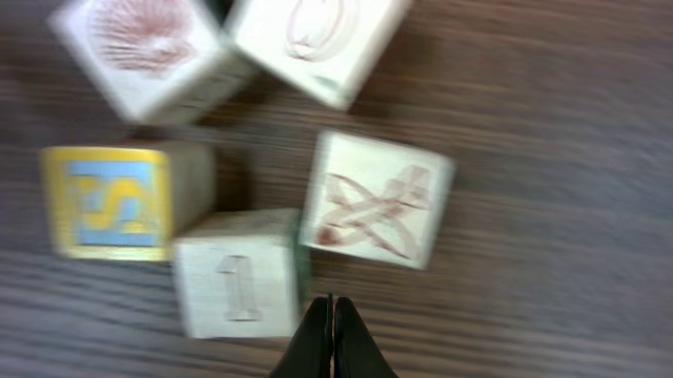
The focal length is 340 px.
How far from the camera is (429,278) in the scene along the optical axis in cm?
11.9

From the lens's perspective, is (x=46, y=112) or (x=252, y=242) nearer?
(x=252, y=242)

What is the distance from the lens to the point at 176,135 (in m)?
0.11

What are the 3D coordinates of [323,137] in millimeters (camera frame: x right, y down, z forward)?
(-3, -16, 110)

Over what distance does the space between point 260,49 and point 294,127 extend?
3.6 cm

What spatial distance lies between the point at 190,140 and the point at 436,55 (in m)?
0.08

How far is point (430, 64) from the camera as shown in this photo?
0.10 m

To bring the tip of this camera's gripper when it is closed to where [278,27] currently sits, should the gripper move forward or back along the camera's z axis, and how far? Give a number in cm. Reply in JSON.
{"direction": "back", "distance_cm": 2.0}

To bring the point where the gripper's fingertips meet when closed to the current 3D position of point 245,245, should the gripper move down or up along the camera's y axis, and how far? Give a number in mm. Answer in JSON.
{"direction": "up", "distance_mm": 20}

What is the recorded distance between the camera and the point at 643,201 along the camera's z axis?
0.11 m

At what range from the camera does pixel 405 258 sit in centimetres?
8.5

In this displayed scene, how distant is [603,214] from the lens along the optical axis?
0.366ft

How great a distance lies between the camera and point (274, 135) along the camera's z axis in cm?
11.0

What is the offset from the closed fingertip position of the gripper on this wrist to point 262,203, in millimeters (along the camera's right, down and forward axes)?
(-24, -30, 20)

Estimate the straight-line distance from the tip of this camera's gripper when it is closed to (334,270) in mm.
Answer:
25

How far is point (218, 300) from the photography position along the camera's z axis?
9.0cm

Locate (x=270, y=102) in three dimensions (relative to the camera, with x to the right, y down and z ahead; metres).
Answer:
(-0.020, -0.027, 0.108)

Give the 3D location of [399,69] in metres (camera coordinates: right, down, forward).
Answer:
(0.020, -0.036, 0.105)

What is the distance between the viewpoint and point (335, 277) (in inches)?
4.72

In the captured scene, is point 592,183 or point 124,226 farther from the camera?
point 592,183

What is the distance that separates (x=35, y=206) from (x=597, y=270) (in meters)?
0.20

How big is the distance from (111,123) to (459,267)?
0.13 m

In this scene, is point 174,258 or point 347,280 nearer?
point 174,258

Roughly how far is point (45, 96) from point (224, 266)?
86 mm

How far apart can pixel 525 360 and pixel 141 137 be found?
15.6 centimetres
